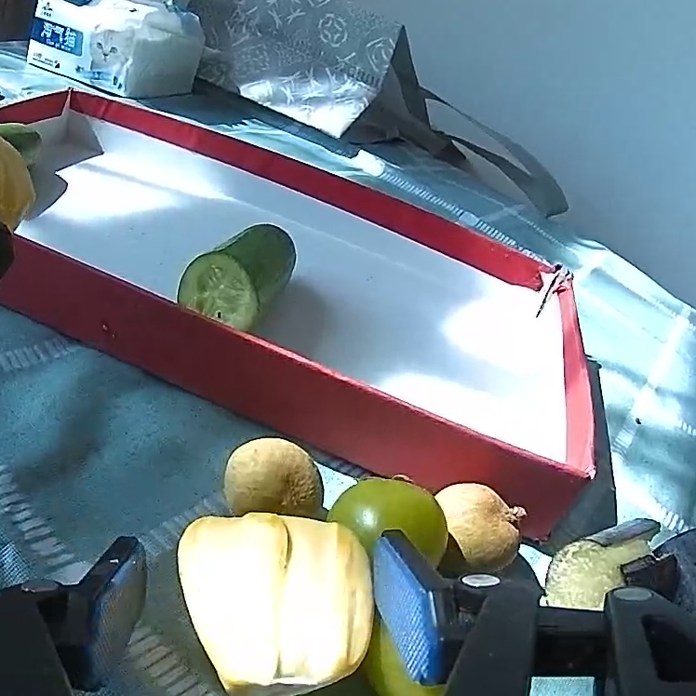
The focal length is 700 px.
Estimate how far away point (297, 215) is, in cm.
38.7
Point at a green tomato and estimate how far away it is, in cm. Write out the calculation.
Position in the image: (370, 507)
Opposite edges: (330, 510), (447, 527)
Span in pixels = √((447 − 330)² + (527 − 510)²) = 118 px
Physical span ≈ 3.3 cm
Depth = focal length × physical span ÷ span in pixels = 700 × 3.3 ÷ 118 = 19.6 cm
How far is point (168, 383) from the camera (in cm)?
24.9
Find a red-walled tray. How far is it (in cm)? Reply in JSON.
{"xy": [138, 188], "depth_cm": 36.8}
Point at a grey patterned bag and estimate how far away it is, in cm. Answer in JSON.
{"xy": [288, 46], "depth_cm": 56.8}
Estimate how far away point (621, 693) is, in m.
0.063
